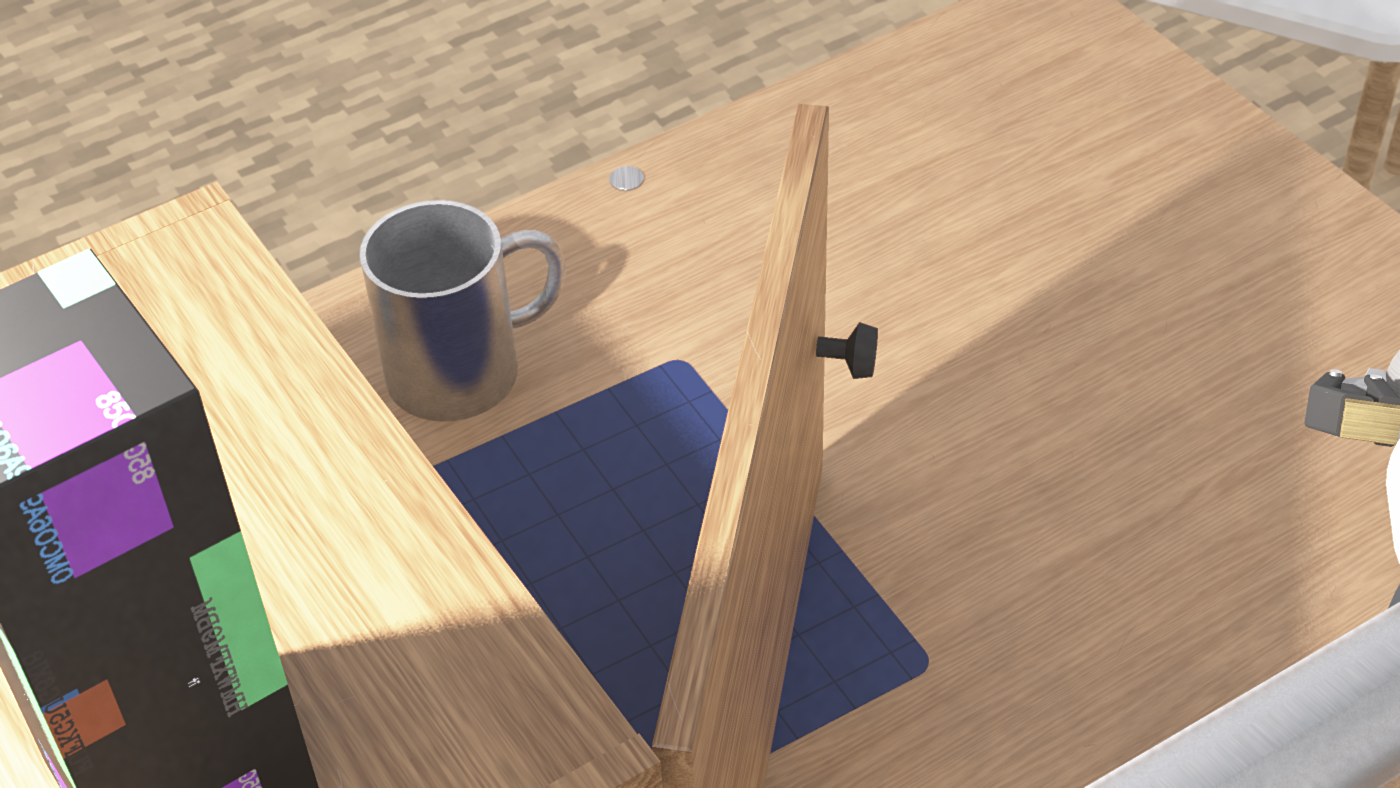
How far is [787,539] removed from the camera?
0.979 metres

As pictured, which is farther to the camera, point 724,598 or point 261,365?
point 261,365

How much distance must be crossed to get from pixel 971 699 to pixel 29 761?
0.477 meters

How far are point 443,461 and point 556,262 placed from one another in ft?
0.413

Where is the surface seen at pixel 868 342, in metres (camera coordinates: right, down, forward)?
(0.080, -0.025, 1.007)

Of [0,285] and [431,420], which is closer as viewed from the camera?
[0,285]

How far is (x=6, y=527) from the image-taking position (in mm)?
551

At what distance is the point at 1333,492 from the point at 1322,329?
12.1cm

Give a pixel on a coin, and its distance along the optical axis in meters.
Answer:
(626,178), 1.298 meters

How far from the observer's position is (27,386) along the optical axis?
56.5 cm

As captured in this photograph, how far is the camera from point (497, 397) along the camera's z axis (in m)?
1.173

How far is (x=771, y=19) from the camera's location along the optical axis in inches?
101.84

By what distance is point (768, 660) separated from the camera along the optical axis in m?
0.952

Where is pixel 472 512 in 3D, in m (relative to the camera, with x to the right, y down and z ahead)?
(-0.121, 0.063, 1.122)

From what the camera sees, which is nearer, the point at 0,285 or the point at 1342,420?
the point at 1342,420

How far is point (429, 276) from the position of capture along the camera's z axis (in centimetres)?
118.4

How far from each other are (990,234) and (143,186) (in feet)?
4.650

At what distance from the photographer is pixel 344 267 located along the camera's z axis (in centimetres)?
231.2
